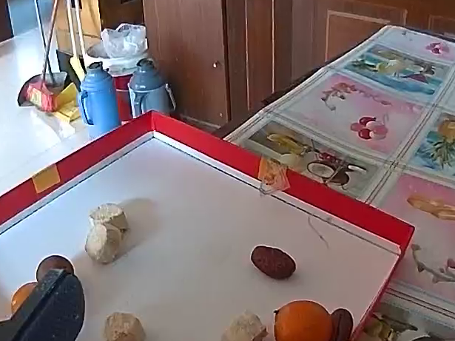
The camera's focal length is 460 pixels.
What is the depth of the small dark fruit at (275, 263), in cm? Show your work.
Real span ≈ 3.0 cm
Edges: (253, 249), (292, 274)
Span in the image = √((292 − 253)² + (274 − 249)²) = 46 px
Depth = focal length × real span ÷ span in the image = 460 × 3.0 ÷ 46 = 30.0 cm
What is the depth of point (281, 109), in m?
0.491
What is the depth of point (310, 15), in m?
1.548
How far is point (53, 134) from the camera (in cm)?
192.8
